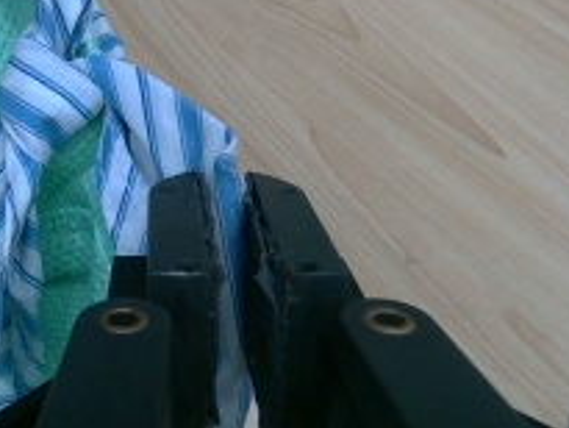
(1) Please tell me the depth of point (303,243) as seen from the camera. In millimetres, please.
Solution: 81 mm.
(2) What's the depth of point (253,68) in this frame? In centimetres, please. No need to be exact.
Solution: Looks like 23 cm.
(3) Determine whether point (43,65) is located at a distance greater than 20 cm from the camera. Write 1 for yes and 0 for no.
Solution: 0
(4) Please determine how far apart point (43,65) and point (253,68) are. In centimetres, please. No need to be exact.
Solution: It's about 15 cm.
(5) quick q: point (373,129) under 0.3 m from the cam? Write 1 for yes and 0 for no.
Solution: 1
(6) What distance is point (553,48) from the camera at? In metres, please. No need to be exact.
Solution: I'd say 0.28 m.
